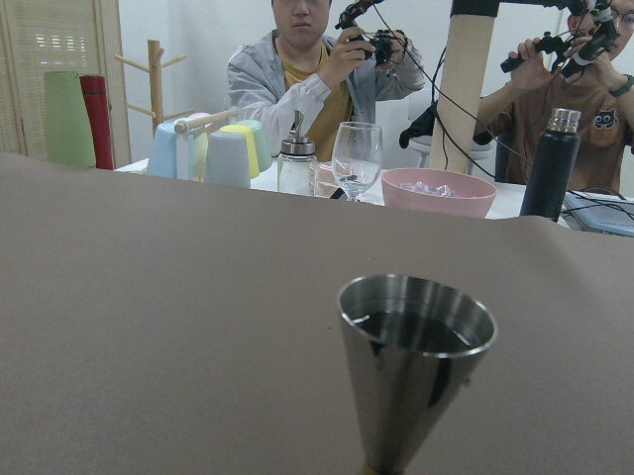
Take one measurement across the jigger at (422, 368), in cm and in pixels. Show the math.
Physical size ≈ 3.8 cm
Edge pixels: (351, 379), (478, 361)
Size in pixels = sqrt((478 - 351)^2 + (379 - 361)^2) = 128 px
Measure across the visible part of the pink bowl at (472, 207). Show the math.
Physical size ≈ 17.8 cm
Edge pixels: (381, 184), (493, 198)
Size in pixels = sqrt((493 - 381)^2 + (198 - 184)^2) = 113 px
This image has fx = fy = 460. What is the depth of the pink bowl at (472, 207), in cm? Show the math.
Distance from the camera = focal length * physical size / size in pixels = 460 * 17.8 / 113 = 72.5 cm
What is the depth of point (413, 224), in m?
0.56
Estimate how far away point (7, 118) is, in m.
1.39
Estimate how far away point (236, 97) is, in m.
1.38
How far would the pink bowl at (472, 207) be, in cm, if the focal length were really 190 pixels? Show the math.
Distance from the camera = focal length * physical size / size in pixels = 190 * 17.8 / 113 = 29.9 cm
